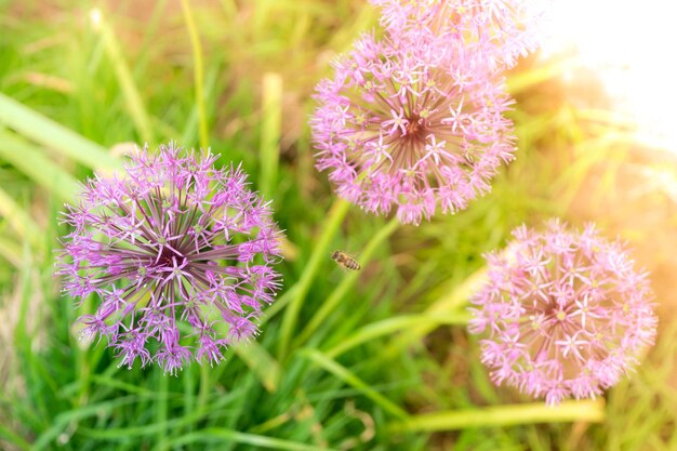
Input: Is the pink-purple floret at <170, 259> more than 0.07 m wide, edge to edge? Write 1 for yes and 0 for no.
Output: 1
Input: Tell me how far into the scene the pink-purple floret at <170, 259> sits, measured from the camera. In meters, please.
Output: 0.432 m.
